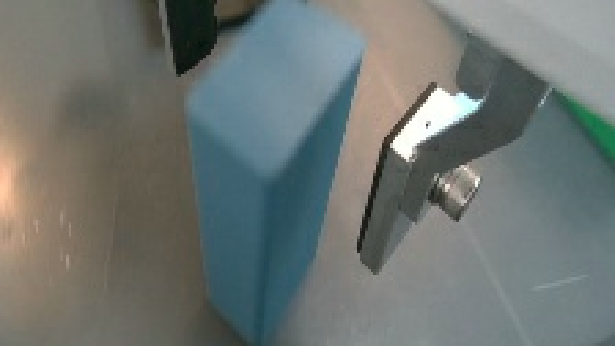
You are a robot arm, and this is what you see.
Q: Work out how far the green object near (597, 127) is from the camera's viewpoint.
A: 243 mm
